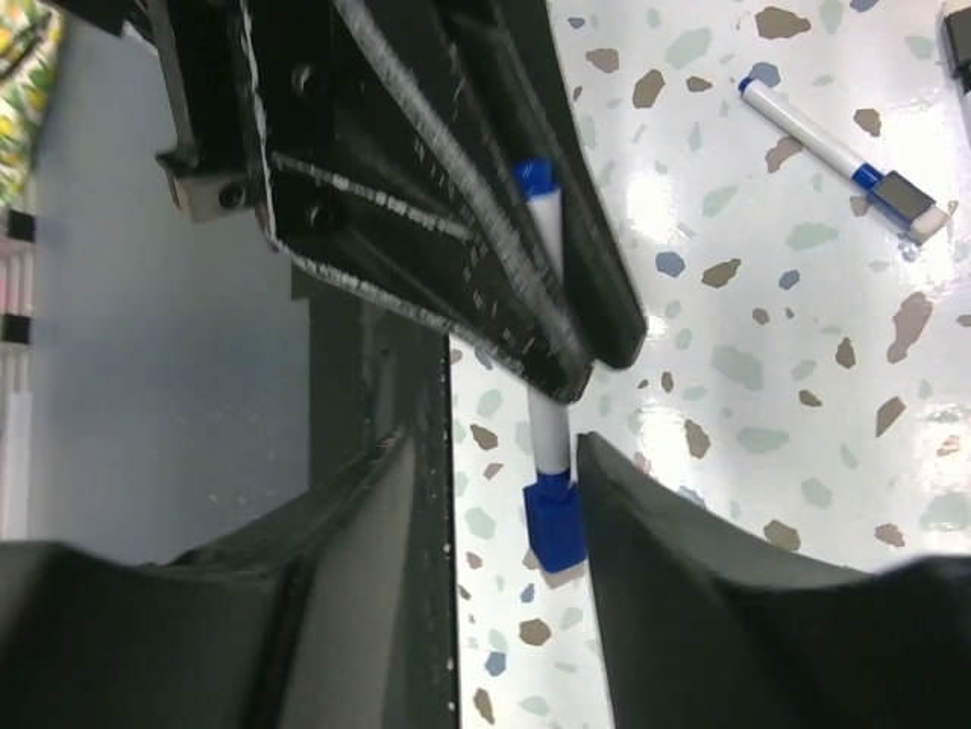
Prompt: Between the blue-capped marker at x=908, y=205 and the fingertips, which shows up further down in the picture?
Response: the fingertips

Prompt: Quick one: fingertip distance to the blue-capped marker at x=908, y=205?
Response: 21.7 cm

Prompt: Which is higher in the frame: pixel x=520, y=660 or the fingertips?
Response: the fingertips

